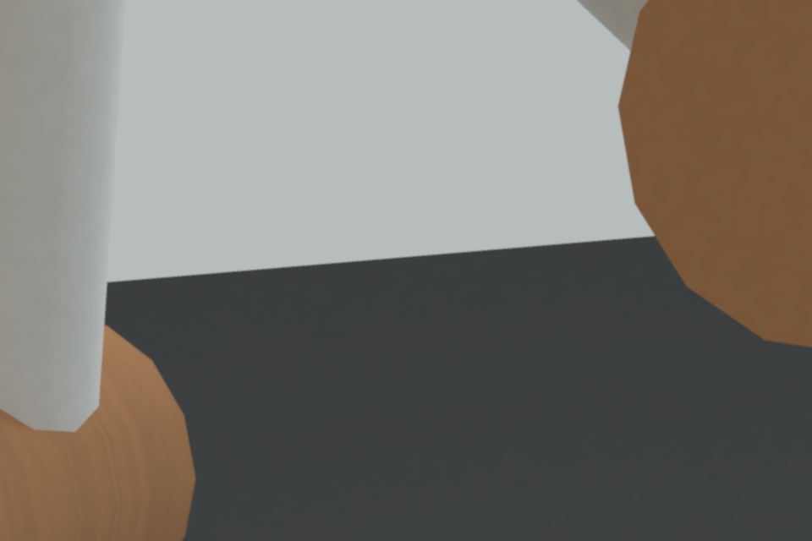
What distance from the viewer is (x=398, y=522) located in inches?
161.68

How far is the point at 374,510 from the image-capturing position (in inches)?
163.92

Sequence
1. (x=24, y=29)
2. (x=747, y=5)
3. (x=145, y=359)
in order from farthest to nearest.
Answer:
1. (x=145, y=359)
2. (x=24, y=29)
3. (x=747, y=5)

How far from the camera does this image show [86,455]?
833mm

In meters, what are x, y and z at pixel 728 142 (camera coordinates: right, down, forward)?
(0.060, -0.024, 0.558)

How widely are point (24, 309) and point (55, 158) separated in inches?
1.66

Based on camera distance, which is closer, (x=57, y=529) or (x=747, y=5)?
(x=747, y=5)

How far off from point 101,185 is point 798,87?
31.4 cm

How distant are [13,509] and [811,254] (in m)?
0.319

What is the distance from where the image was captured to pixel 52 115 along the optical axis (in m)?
0.800

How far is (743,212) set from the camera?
0.558m

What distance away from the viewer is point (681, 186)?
565 mm

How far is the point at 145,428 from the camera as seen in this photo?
854mm

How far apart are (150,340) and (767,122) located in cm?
460.4

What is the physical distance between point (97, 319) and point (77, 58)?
0.077 meters

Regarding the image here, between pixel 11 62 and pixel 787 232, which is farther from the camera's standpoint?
pixel 11 62

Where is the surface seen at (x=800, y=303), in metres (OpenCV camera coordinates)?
(0.072, 0.006, 0.555)

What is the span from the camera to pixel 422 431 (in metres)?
4.575

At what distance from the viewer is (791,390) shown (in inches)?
191.36

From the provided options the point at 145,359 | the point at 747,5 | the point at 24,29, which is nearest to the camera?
the point at 747,5

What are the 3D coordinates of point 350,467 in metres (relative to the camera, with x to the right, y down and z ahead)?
(-0.080, 0.286, 4.371)

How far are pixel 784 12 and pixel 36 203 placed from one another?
309 mm

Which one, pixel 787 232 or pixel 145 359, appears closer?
pixel 787 232
